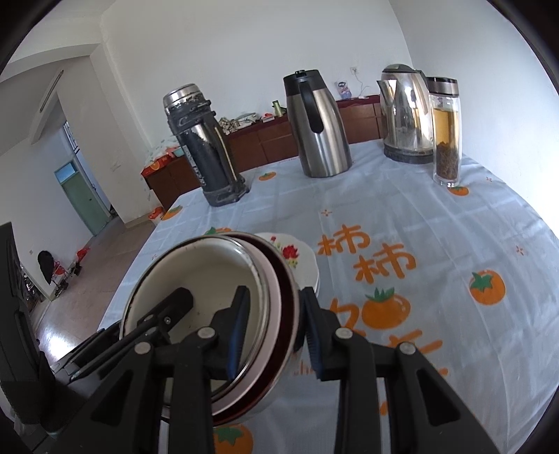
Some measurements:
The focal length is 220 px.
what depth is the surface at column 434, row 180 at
34.1 cm.
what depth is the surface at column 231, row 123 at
217.0 cm.
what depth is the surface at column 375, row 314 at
20.6 cm.
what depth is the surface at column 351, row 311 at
22.1 cm.
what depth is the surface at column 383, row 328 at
19.0 cm.
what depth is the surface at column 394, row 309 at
20.1 cm.
